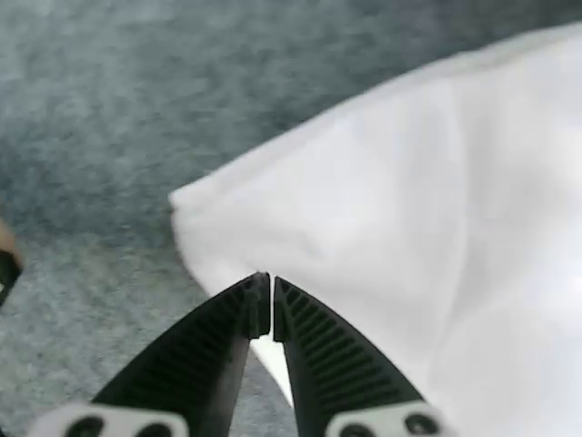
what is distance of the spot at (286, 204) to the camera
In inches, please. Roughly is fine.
roughly 6in

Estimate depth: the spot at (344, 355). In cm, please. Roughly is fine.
roughly 10cm

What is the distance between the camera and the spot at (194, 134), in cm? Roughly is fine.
roughly 13cm

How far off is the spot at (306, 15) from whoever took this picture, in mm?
roughly 117mm

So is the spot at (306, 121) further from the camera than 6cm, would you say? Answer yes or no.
yes

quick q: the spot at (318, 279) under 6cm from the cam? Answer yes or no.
no

